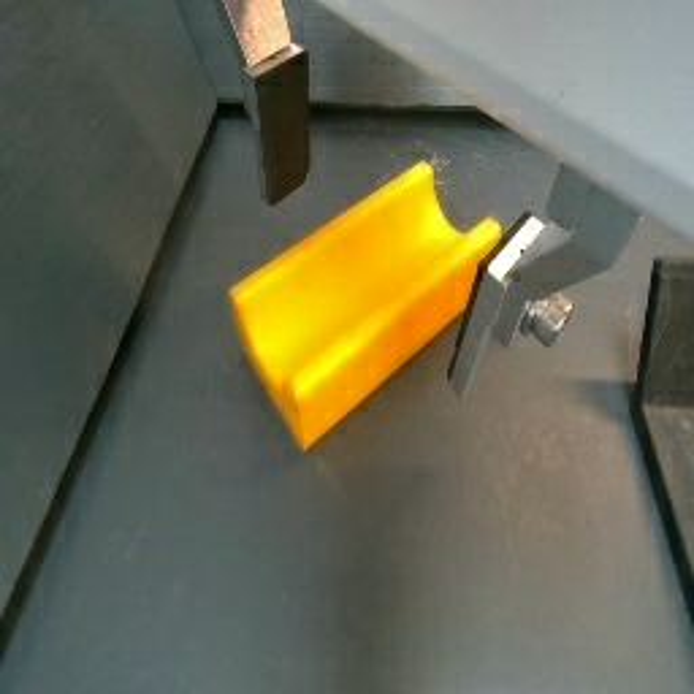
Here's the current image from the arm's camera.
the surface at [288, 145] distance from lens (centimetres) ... 14.6
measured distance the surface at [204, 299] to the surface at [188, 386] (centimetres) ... 3.6
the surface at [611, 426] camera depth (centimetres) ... 15.9
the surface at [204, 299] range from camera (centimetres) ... 19.5
